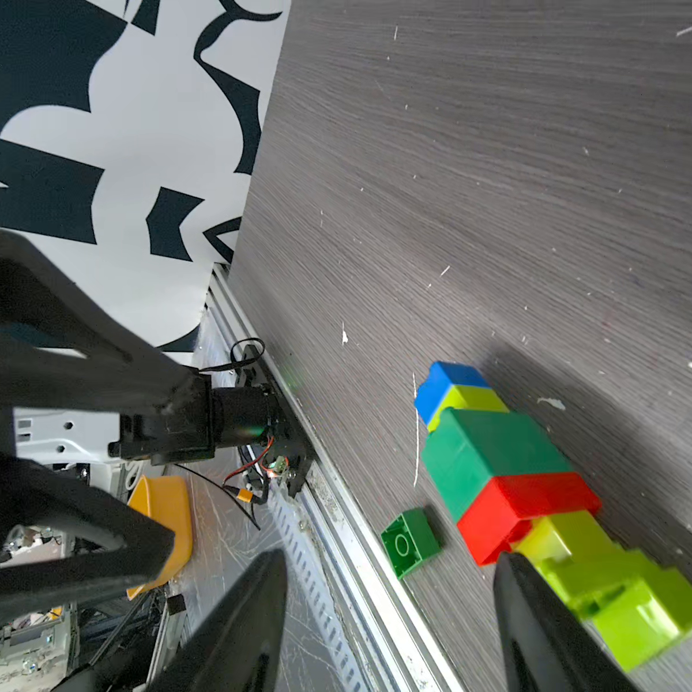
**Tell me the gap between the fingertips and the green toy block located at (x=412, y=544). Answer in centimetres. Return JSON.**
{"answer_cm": 18.8}

